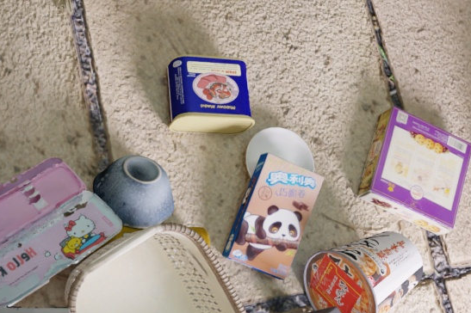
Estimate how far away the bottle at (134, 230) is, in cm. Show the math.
Edge pixels: (86, 257), (211, 241)
Actual size ≈ 16.1 cm
Size in pixels = √((211 - 86)² + (257 - 241)²) = 126 px
Focal length ≈ 790 px
Distance from the camera = focal length × actual size / size in pixels = 790 × 16.1 / 126 = 100.9 cm
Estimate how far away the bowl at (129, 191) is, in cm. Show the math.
Edge pixels: (93, 191), (172, 191)
Actual size ≈ 10.1 cm
Size in pixels = 172 - 93 = 79 px
Distance from the camera = focal length × actual size / size in pixels = 790 × 10.1 / 79 = 101.0 cm
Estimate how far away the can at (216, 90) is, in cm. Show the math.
Edge pixels: (168, 94), (249, 94)
Actual size ≈ 11.0 cm
Size in pixels = 249 - 168 = 81 px
Distance from the camera = focal length × actual size / size in pixels = 790 × 11.0 / 81 = 107.3 cm
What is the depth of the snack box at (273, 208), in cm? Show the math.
Edge pixels: (293, 163), (253, 268)
Actual size ≈ 15.1 cm
Size in pixels = √((293 - 253)² + (268 - 163)²) = 112 px
Distance from the camera = focal length × actual size / size in pixels = 790 × 15.1 / 112 = 106.5 cm
